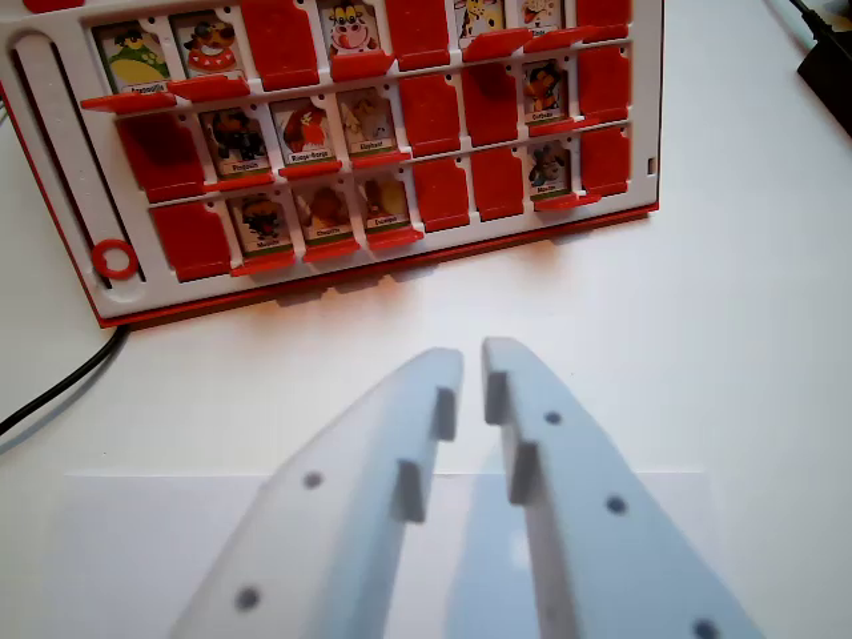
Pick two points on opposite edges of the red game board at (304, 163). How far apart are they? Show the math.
Physical span ≈ 30.9 cm
Opposite edges: (31, 163), (656, 163)
Span in pixels = 656 − 31 = 625 px
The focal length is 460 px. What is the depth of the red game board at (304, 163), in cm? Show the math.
Distance = focal length × physical span / span in pixels = 460 × 30.9 / 625 = 22.7 cm
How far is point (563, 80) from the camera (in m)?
0.239
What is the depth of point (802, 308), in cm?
25.2
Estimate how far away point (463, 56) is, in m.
0.220
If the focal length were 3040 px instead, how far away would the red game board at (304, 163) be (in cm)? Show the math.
Distance = focal length × physical span / span in pixels = 3040 × 30.9 / 625 = 150.3 cm
